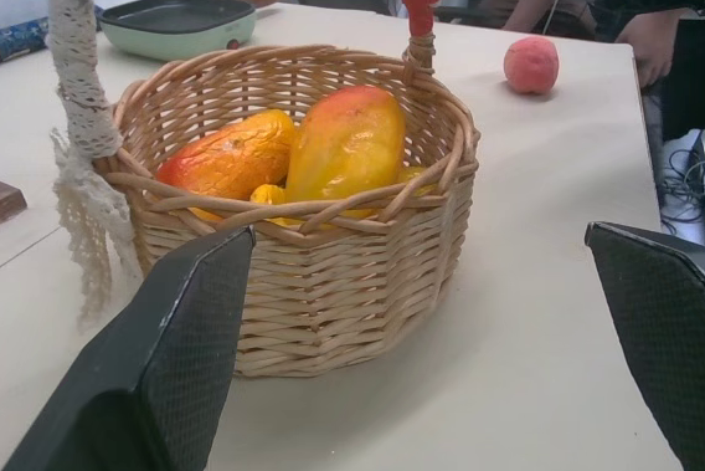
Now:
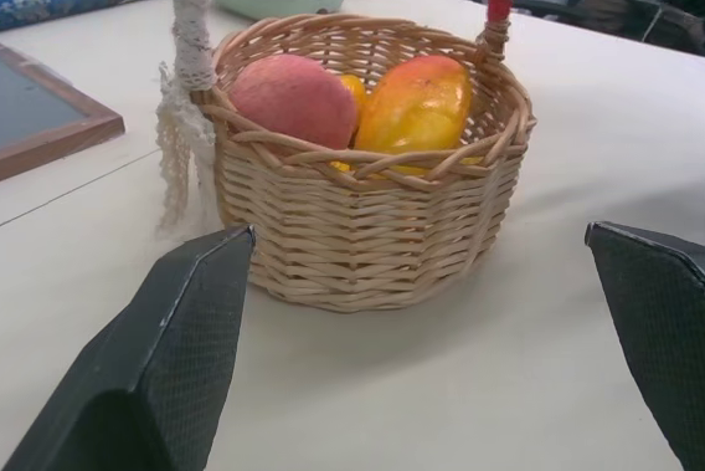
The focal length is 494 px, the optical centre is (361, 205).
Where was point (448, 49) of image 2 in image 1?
[374, 69]
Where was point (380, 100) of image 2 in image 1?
[308, 136]
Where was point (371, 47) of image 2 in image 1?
[292, 77]
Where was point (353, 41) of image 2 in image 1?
[271, 73]
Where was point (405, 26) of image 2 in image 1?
[324, 51]
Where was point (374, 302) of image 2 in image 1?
[343, 360]
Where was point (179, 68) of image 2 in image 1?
[74, 135]
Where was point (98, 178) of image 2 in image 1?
[0, 266]
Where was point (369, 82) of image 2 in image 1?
[295, 114]
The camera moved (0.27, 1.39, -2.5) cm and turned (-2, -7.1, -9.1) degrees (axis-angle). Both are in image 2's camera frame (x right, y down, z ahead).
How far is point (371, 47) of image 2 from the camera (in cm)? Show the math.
In image 1: (292, 77)
Lens distortion: small
Without the rotation = (292, 77) rotated by (2, 7.1, 9.1) degrees = (376, 55)
Disparity in y = 55 - 47 = 8 px, too small to triangulate
Depth by eye ≈ 36.0 cm
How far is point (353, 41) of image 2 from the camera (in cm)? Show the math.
In image 1: (271, 73)
Lens distortion: small
Without the rotation = (271, 73) rotated by (2, 7.1, 9.1) degrees = (356, 48)
Disparity in y = 48 - 41 = 7 px, too small to triangulate
Depth by eye ≈ 36.0 cm
